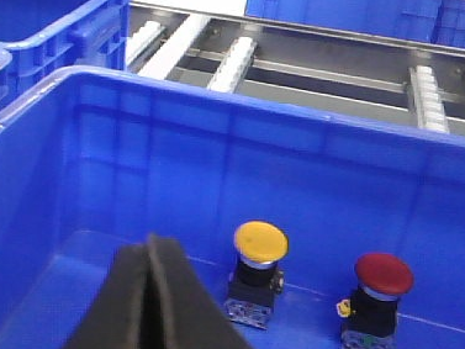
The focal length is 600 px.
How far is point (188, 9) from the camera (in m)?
0.99
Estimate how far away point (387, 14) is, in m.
1.10
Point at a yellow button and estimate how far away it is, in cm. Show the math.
Pixel: (262, 243)
Endpoints: (234, 241), (288, 241)
Size in the image = 288 − 234 = 54 px
Real size ≈ 3.8 cm
Distance from the camera = focal length × real size ÷ size in the image = 600 × 3.8 ÷ 54 = 42.2 cm
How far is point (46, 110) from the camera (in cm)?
43.8
